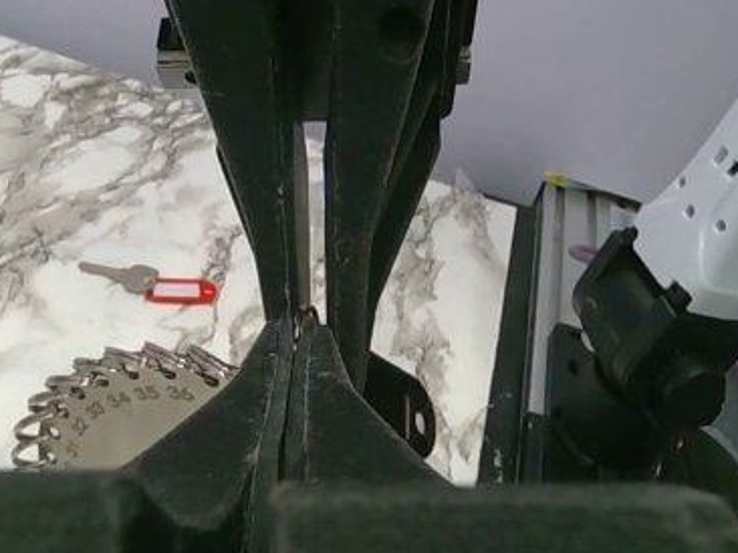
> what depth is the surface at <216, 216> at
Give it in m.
The camera is 0.591 m from the surface at <216, 216>.
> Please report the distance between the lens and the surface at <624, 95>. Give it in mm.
Its depth is about 685 mm.
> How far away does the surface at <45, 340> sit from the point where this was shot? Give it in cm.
Depth: 46.4 cm.
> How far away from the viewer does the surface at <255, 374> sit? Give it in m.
0.115 m, roughly.
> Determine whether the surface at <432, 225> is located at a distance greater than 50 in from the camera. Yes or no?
no
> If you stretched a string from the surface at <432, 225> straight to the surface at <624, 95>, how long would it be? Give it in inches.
Close to 8.1 in.
